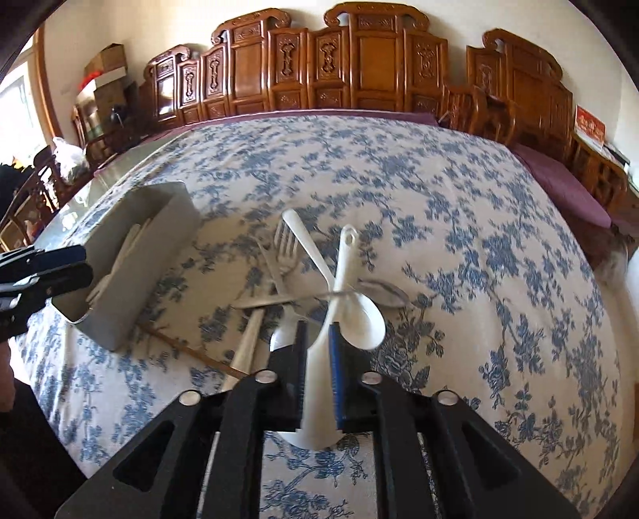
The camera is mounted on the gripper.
How far is it from the point at (299, 284) over to the point at (334, 351)?
Options: 320 mm | 115 mm | 69 mm | 192 mm
Answer:
115 mm
What's the camera's distance to the point at (233, 199)?
Options: 562 mm | 1014 mm | 312 mm
Answer:
312 mm
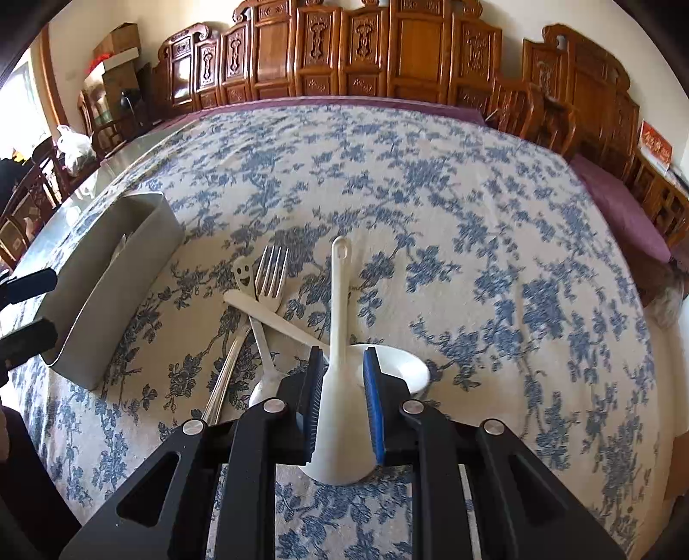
How far is it from the point at (502, 339) over to the point at (341, 275)?
Options: 1243 mm | 280 mm | 133 mm | 590 mm
Answer:
133 mm
What's the camera's distance to the point at (443, 146)?
Options: 355 mm | 218 mm
Answer:
355 mm
